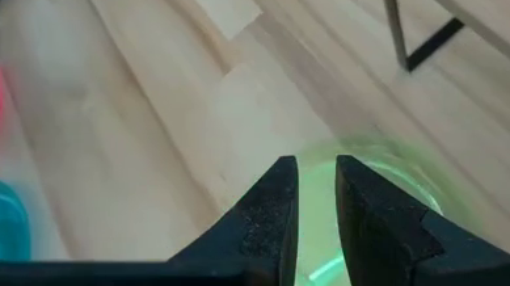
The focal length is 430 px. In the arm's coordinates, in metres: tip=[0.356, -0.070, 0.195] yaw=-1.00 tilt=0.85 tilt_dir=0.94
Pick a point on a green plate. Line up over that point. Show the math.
Green plate: pixel (317, 232)
Going straight down, the gripper lands at: (412, 240)
Offset right in the picture ≈ -0.063 m
Offset up in the picture ≈ 0.007 m
Picture right, in the arm's axes = (cos(yaw), sin(yaw)) = (cos(-1.00), sin(-1.00)) = (0.540, -0.841)
Picture up, in the arm's axes = (-sin(yaw), cos(yaw)) = (0.841, 0.540)
Move = offset right · picture right + offset up · picture up = -0.063 · (0.540, -0.841) + 0.007 · (0.841, 0.540) = (-0.028, 0.057) m
Goal = tip + move = (0.356, -0.070) + (-0.028, 0.057) = (0.328, -0.013) m
Distance to move = √((-0.028)² + 0.057²) = 0.064 m
Lined up to begin with (within 0.02 m)? 0.064 ≥ 0.02, so no
